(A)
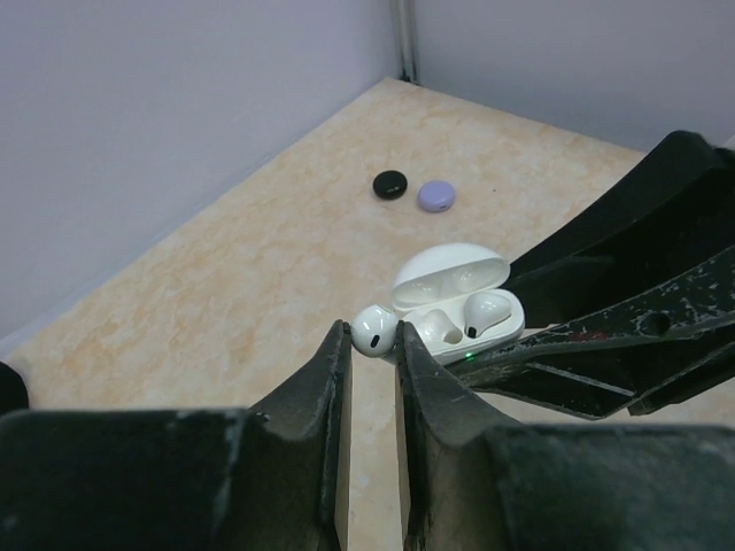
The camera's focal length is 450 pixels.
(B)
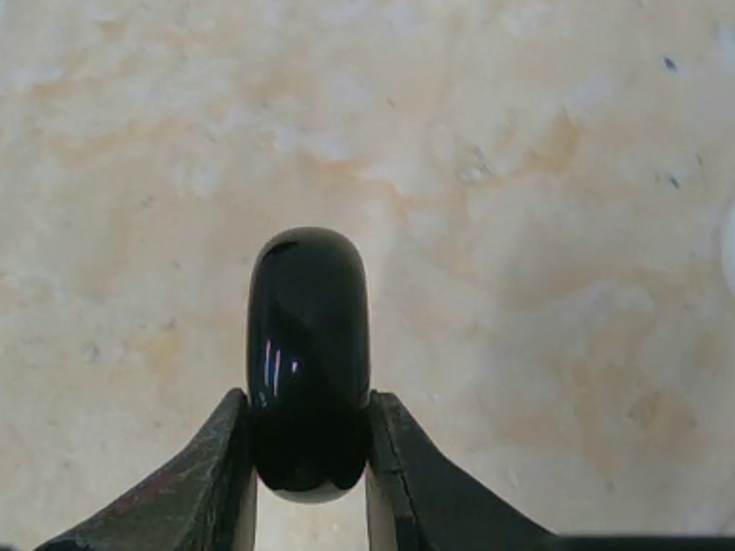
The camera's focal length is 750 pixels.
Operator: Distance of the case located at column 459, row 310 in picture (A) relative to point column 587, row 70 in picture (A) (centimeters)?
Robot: Roughly 62.5 cm
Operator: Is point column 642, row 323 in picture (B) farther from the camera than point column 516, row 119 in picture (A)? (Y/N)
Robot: N
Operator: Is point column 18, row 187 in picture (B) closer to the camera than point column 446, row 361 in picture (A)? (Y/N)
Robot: N
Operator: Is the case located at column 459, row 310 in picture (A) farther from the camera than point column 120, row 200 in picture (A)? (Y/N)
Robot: N
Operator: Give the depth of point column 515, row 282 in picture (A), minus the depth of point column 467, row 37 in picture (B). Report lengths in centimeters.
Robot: -7.1 cm
